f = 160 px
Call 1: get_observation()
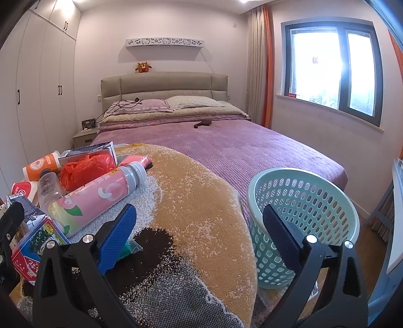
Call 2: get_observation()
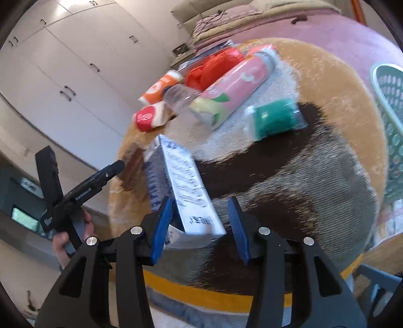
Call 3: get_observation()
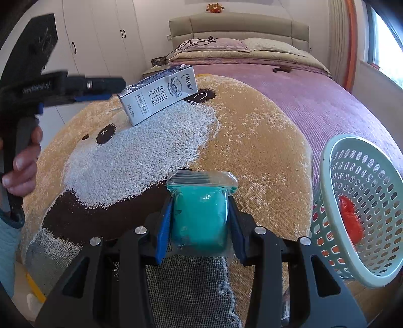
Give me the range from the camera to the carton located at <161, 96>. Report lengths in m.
Approximately 0.23 m
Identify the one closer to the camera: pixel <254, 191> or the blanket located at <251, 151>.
Pixel <254, 191>
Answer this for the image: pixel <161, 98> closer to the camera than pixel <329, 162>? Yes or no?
No
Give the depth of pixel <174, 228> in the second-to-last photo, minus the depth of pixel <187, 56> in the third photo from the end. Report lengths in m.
-1.88 m
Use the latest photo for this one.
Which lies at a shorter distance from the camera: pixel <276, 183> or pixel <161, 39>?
Pixel <276, 183>
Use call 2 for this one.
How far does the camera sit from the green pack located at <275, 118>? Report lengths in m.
Approximately 0.15 m
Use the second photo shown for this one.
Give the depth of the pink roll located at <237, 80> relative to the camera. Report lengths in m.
Approximately 0.19 m
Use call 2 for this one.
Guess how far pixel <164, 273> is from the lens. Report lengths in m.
Approximately 0.16 m
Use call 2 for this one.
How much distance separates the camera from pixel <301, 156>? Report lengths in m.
Approximately 0.14 m
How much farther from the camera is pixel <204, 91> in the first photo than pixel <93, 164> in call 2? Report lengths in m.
1.28 m
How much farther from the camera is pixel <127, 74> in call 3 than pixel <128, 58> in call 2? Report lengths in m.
0.27 m
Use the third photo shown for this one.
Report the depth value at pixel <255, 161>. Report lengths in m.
Approximately 0.15 m
